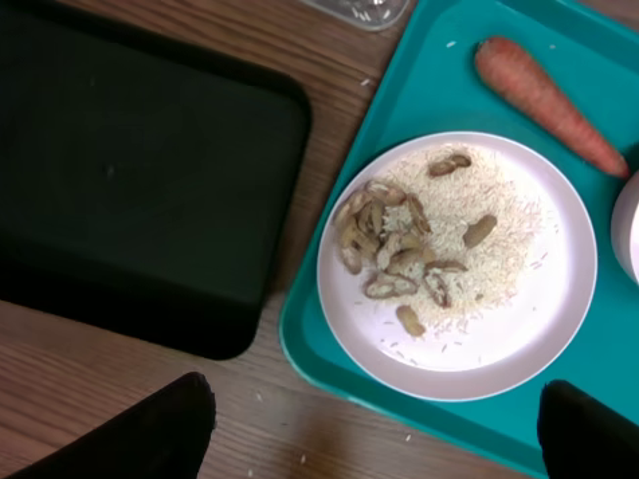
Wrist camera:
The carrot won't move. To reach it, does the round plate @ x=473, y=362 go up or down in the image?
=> Up.
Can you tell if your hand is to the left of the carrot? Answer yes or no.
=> Yes.
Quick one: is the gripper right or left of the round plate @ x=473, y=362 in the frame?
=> Left.
